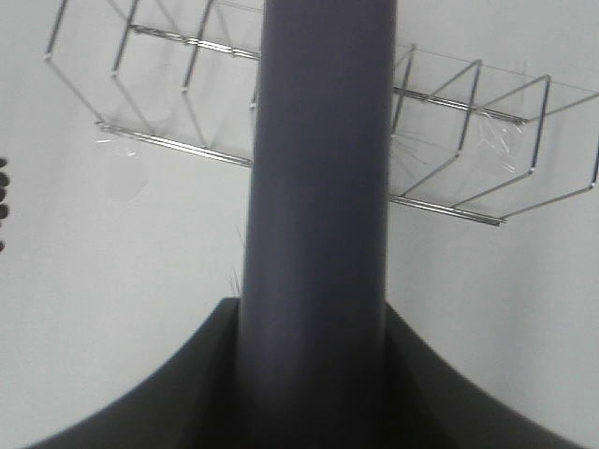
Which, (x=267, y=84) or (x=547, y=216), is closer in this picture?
(x=267, y=84)

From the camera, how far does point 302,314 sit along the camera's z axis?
0.285 feet

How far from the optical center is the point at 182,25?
361 millimetres

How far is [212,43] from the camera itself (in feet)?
1.186

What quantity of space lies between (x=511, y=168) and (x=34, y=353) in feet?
1.230

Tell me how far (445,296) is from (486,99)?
15.8cm

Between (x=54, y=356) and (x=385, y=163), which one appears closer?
(x=385, y=163)

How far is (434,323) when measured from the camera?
35.0cm

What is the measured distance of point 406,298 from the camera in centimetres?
35.1

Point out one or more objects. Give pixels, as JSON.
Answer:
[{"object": "wire rack", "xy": [488, 139]}]

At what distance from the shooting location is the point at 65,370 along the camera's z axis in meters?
0.328

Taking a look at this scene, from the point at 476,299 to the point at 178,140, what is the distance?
25.4 centimetres

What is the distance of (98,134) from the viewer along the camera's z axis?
349 mm

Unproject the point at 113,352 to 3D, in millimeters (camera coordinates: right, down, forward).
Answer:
(-131, 101, 332)

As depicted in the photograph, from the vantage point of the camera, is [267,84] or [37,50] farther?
[37,50]

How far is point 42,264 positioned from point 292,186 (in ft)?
1.013

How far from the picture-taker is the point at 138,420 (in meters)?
0.066

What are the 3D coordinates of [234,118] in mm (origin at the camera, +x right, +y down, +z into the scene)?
(-50, -69, 357)
